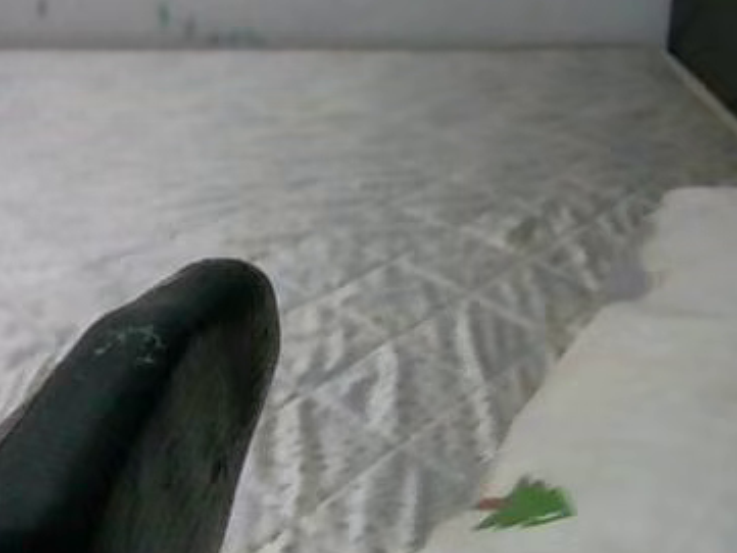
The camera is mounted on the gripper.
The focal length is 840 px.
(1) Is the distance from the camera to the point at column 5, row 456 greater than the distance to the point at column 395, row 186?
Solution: no
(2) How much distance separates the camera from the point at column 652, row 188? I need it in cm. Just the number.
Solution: 93.9
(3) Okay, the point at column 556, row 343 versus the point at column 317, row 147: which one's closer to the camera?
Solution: point at column 556, row 343
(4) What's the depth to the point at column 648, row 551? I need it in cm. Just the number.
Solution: 34.9
